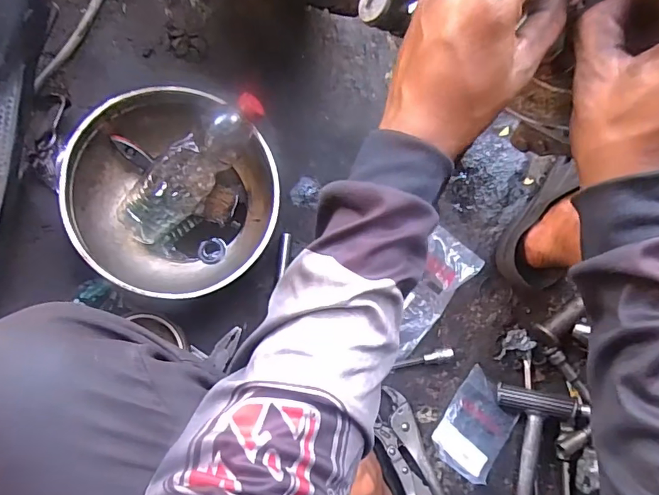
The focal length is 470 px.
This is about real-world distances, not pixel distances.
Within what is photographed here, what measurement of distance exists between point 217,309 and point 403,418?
11.90 inches

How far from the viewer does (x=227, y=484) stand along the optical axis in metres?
0.240

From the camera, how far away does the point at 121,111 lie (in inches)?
22.85

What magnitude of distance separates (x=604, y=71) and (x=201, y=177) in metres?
0.423

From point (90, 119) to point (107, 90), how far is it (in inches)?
5.02

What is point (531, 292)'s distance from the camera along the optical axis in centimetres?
69.2

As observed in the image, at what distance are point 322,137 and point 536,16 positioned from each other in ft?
1.308

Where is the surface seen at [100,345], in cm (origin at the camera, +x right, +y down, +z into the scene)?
(-13.5, 5.8, 26.3)

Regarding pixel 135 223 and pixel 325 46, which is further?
pixel 325 46

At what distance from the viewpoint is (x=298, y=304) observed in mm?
294

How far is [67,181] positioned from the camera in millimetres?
540

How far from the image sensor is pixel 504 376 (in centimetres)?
69.3

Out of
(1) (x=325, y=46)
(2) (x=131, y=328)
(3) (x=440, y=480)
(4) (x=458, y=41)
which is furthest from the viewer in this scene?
(1) (x=325, y=46)

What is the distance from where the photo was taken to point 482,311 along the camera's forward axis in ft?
2.241

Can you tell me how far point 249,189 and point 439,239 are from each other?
26.6cm

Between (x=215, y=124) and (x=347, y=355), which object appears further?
(x=215, y=124)

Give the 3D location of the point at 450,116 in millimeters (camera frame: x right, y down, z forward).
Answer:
(68, -73, 295)

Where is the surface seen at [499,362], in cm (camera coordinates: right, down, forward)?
(24.3, 17.1, 69.3)

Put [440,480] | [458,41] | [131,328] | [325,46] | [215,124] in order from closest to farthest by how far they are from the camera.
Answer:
[458,41] < [131,328] < [215,124] < [440,480] < [325,46]

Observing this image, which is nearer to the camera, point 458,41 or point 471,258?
point 458,41

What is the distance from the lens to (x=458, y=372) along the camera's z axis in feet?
2.195

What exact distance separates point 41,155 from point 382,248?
1.705ft

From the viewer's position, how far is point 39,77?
625 millimetres
